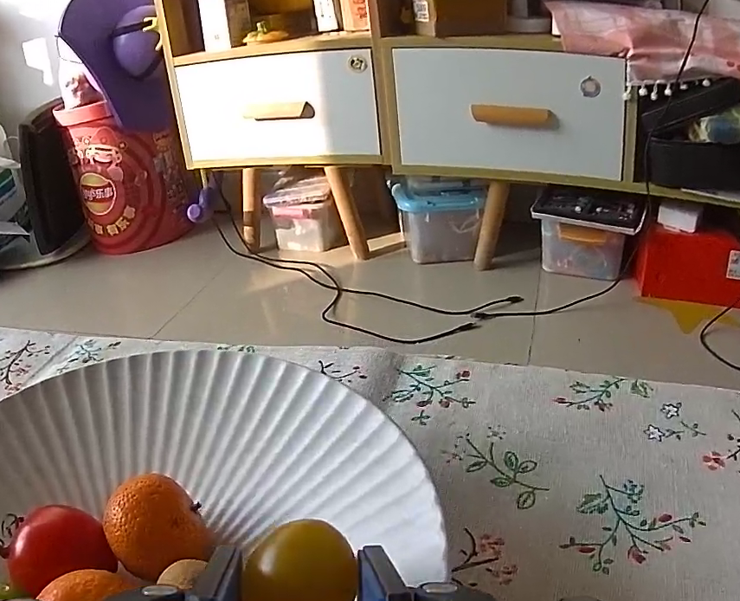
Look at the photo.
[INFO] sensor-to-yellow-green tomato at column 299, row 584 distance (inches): 5
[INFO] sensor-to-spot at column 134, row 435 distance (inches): 9
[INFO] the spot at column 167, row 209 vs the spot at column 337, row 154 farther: spot at column 167, row 209
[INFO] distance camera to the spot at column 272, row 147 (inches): 44
